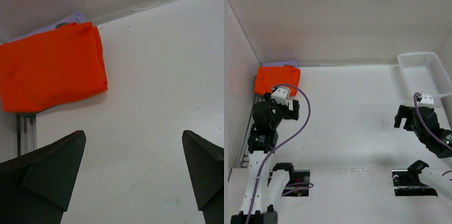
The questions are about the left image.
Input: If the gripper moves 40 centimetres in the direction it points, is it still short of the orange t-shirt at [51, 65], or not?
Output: No.
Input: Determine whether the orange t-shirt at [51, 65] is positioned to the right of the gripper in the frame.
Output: No.
